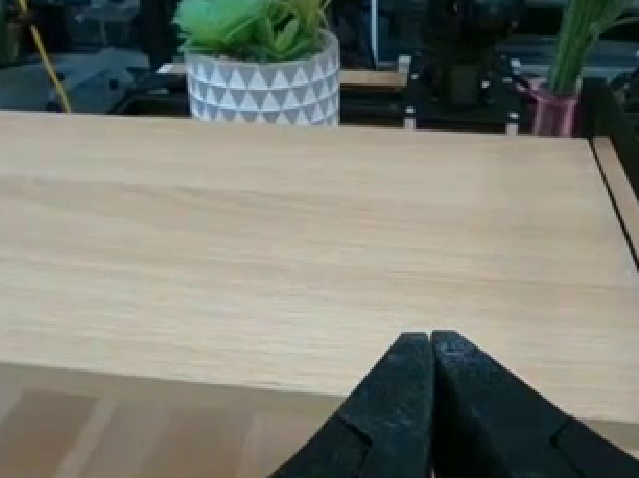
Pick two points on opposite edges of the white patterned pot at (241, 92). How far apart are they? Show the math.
Physical span ≈ 12.5 cm
Opposite edges: (188, 78), (339, 78)
Span in the image = 339 - 188 = 151 px
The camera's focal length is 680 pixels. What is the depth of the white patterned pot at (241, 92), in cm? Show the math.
Distance = focal length · physical span / span in the image = 680 · 12.5 / 151 = 56.3 cm
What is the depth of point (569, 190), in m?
0.307
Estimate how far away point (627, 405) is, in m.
0.197
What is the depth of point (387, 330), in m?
0.228
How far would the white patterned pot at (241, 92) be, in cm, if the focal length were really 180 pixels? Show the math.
Distance = focal length · physical span / span in the image = 180 · 12.5 / 151 = 14.9 cm
